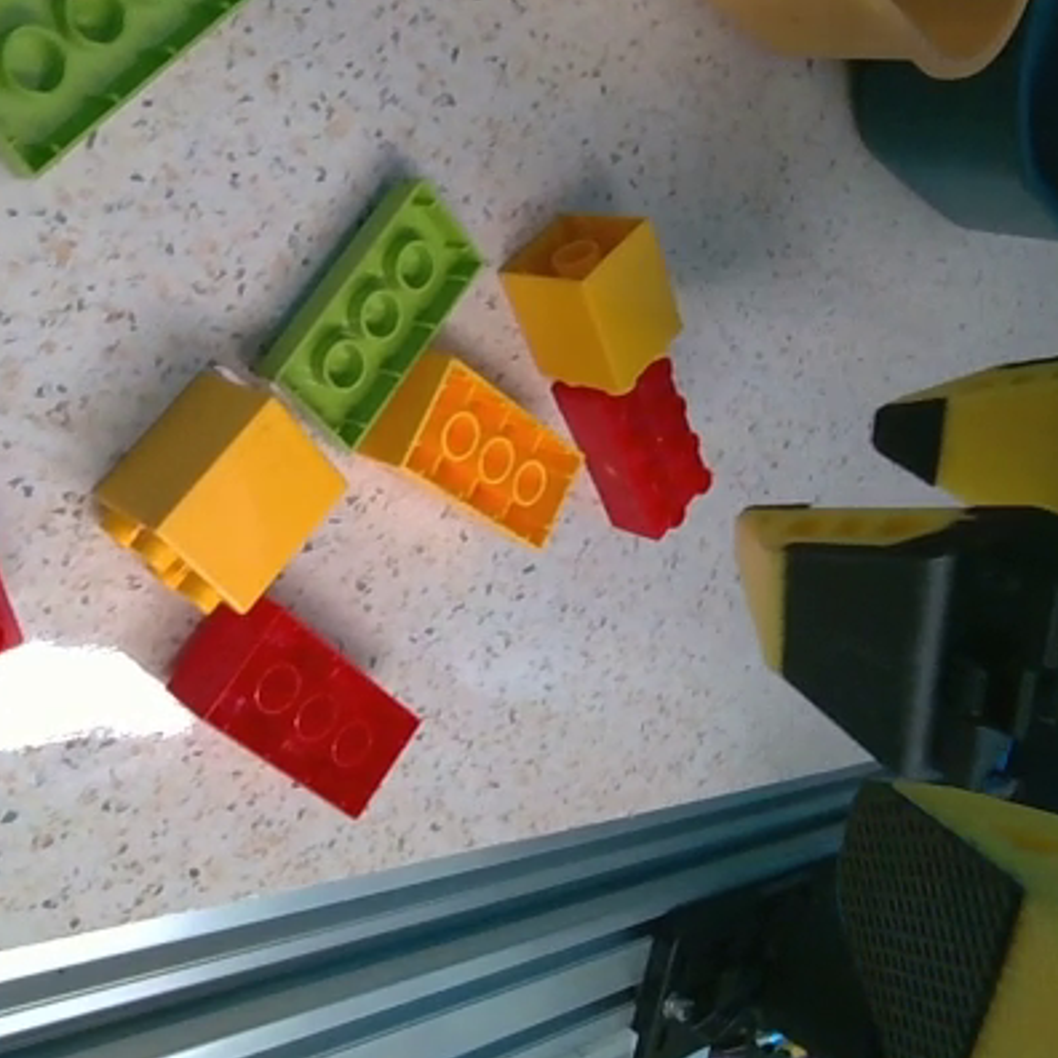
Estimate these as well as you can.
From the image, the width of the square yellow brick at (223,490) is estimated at 0.04 meters.
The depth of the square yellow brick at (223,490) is 0.22 meters.
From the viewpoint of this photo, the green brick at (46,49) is 0.20 meters away.
